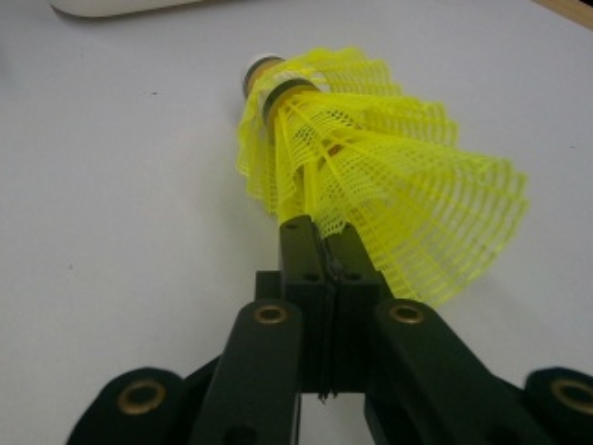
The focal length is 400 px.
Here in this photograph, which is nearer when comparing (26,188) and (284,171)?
(284,171)

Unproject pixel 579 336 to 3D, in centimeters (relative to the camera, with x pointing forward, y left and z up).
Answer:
(14.2, -9.7, -3.9)

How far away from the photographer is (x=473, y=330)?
13.8cm

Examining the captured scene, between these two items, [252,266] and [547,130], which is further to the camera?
[547,130]

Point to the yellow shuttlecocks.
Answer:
(369,175)

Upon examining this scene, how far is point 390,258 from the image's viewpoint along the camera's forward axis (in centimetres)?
14.3

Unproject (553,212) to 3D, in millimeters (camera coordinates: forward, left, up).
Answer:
(177, -110, 4)

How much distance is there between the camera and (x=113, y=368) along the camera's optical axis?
11.7 cm

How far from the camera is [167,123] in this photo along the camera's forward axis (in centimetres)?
18.7

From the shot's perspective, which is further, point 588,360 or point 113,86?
point 113,86

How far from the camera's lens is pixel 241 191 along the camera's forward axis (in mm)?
165

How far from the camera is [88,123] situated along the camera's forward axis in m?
0.18

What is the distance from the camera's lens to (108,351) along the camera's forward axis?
0.12 metres

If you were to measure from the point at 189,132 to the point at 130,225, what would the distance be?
5.7 cm

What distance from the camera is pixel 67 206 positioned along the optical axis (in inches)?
5.97

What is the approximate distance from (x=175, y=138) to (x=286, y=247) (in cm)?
11.3

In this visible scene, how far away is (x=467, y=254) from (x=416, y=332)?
0.294 feet

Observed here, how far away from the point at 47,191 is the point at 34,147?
0.095ft
